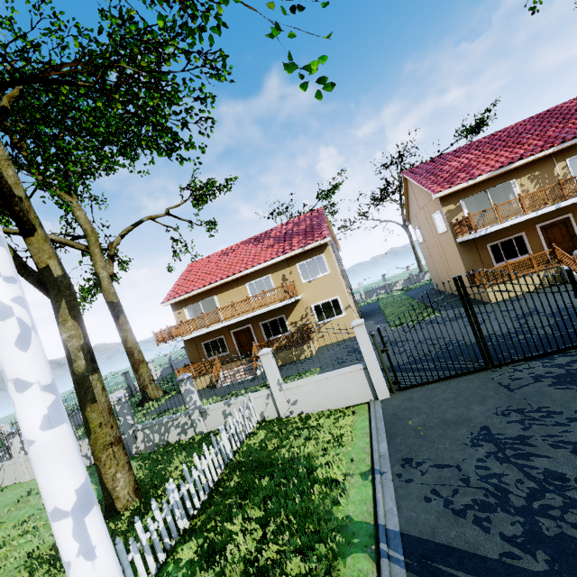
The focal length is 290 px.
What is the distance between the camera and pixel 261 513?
5.69 m

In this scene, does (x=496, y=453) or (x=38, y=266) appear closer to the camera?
(x=496, y=453)

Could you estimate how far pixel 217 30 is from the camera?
5.40 meters

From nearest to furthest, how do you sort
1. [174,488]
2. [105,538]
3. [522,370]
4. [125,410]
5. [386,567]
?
1. [105,538]
2. [386,567]
3. [174,488]
4. [522,370]
5. [125,410]

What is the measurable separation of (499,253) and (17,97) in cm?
2278

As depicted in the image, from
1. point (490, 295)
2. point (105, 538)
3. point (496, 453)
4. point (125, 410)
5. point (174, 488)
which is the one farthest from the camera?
point (490, 295)

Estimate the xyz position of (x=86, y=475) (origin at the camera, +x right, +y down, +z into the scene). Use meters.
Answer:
(-1.40, 1.30, 2.00)

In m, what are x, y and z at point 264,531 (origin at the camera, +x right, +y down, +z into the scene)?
(-0.42, 4.31, 5.12)

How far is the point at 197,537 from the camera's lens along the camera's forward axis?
5539mm

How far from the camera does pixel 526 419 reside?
19.1 ft

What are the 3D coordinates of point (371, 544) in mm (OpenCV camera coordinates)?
(1287, 3959, 4453)

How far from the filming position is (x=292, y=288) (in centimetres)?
1902

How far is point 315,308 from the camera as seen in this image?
19.8 m

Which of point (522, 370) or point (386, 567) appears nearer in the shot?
point (386, 567)

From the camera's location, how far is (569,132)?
15773 millimetres

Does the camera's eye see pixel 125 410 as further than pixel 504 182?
No

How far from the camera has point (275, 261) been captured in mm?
19578

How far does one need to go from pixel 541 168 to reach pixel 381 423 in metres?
17.7

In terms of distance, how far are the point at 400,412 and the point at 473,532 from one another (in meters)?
3.80

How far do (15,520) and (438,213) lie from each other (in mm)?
23917

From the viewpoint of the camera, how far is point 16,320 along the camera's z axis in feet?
6.30

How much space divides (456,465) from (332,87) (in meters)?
6.57

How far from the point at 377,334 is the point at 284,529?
43.6ft
